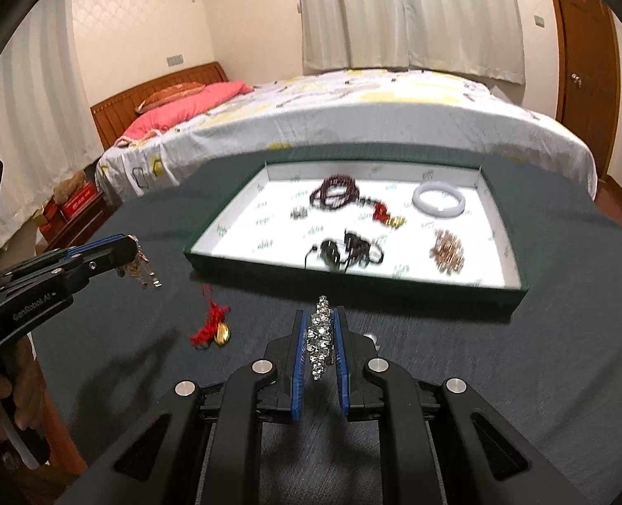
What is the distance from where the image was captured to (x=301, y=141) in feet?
1.893

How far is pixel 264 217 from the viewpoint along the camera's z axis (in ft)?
1.066

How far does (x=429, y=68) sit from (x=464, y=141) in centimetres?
141.1

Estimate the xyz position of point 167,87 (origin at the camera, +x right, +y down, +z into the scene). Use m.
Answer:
(-1.072, -1.215, 1.346)

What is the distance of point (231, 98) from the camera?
4.425 feet

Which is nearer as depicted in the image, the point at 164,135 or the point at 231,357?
the point at 231,357

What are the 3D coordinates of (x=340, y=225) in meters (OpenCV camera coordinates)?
(0.033, -0.030, 0.284)

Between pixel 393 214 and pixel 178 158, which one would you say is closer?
pixel 393 214

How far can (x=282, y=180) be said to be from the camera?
0.394 metres

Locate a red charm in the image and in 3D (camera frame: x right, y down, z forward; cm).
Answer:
(211,329), at (-8.7, 6.7, 20.3)

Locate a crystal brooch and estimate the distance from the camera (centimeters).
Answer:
(320,337), 11.7 centimeters

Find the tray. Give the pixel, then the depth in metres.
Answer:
[350,281], 0.190 metres

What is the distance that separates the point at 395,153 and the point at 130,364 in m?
0.522

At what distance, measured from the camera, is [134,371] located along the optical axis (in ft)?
0.609

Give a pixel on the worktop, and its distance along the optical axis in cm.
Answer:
[523,370], 12.4 cm

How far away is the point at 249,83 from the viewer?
6.003 ft

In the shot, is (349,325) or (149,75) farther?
(149,75)

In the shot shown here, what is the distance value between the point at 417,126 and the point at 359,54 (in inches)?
57.01

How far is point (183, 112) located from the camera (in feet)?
3.495

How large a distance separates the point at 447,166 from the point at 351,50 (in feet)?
5.553

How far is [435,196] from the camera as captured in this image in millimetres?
292
